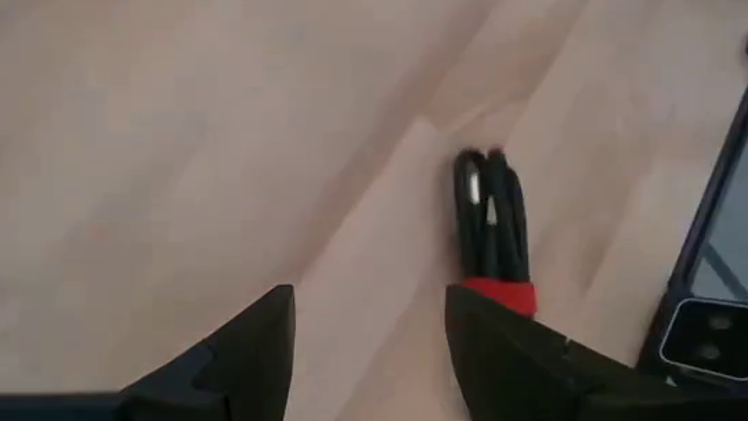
Left or right: where is the red strap relative to the jaws?
Right for the red strap.
What's the z-distance of the red strap from the camera? A rough figure will do.
It's about 0.19 meters away.
